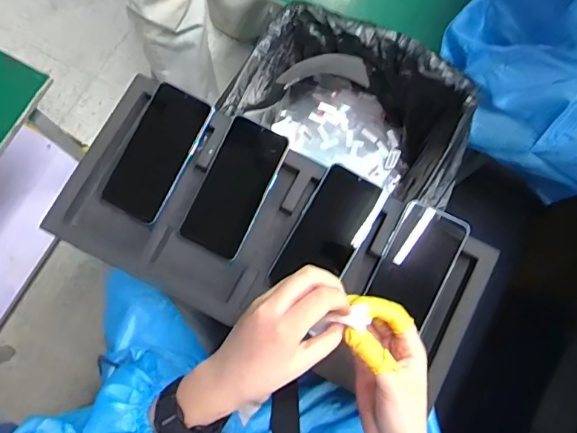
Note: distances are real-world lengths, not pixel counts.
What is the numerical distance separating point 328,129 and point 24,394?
95.9cm

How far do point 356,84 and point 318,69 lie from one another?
71 millimetres

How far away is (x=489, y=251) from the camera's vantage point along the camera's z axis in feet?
1.832

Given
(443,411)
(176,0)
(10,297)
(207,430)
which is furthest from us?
(443,411)

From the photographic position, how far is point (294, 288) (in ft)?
1.194

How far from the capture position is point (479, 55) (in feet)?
2.210

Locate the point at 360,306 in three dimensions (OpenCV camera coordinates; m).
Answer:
(0.060, 0.075, 0.394)

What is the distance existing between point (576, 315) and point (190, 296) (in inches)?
35.20

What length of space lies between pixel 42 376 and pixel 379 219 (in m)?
0.990

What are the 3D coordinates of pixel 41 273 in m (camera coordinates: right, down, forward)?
(-0.617, 0.142, 1.192)

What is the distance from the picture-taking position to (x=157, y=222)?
1.857 ft

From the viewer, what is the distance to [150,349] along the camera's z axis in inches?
23.99

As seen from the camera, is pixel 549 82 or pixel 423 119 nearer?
pixel 549 82

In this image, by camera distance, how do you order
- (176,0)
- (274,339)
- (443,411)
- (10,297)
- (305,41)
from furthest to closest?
(443,411) → (10,297) → (176,0) → (305,41) → (274,339)

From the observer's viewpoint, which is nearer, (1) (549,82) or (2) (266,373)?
(2) (266,373)

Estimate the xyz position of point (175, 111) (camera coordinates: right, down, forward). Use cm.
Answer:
(-13.7, -12.7, 57.6)

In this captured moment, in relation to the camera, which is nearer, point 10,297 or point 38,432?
point 38,432

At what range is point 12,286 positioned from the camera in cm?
108.9

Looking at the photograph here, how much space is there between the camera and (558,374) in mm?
1031

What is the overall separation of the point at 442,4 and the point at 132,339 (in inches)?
33.57

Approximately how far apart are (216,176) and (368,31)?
32.2cm

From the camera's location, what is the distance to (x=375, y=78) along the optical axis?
75.0 centimetres

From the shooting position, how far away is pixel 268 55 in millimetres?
684
